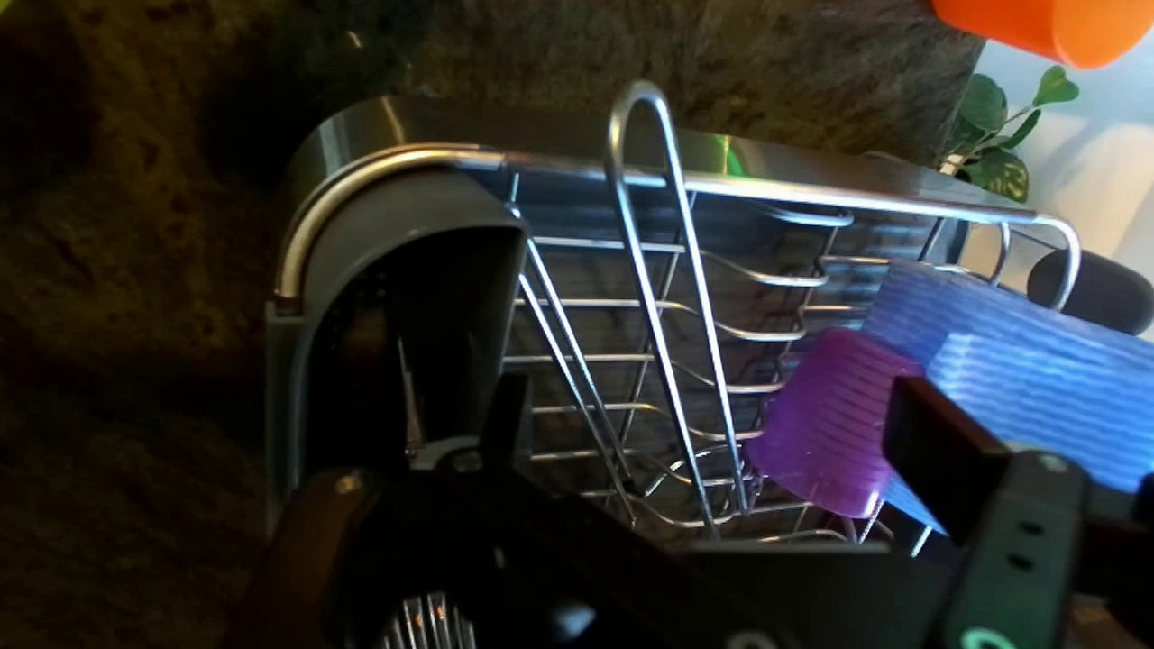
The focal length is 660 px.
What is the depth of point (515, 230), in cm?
16.6
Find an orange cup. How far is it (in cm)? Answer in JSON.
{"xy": [1079, 32], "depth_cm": 29.7}
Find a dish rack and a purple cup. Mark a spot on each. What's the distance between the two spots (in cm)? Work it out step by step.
Dish rack: pixel (715, 244), depth ≈ 31.8 cm
Purple cup: pixel (815, 453), depth ≈ 34.1 cm
Difference in the image plane ≈ 11.9 cm
Depth difference = 34.1 − 31.8 = 2.3 cm
Distance = √(difference in the image plane² + depth difference²) = √(11.9² + 2.3²) = 12.1 cm
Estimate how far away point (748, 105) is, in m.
0.346
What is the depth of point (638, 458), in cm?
37.1
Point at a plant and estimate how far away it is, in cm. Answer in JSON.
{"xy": [984, 160], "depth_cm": 54.7}
